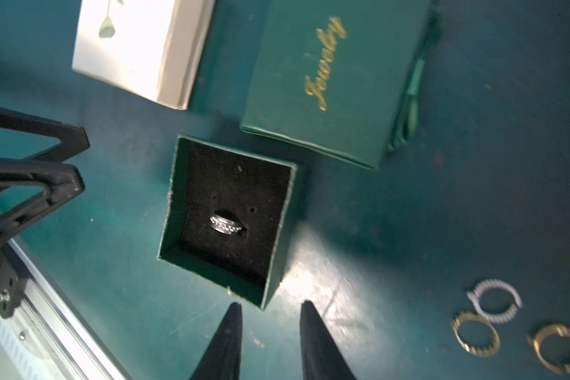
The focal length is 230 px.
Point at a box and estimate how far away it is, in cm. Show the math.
Position in the image: (338, 70)
Edges: (260, 49), (418, 88)
Apparent span = sqrt((418 - 260)^2 + (88 - 49)^2) = 163 px
Physical span: about 8.8 cm
Distance = focal length * physical span / apparent span = 230 * 8.8 / 163 = 12.4 cm
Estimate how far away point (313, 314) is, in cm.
9.0
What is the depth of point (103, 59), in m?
0.160
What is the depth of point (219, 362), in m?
0.072
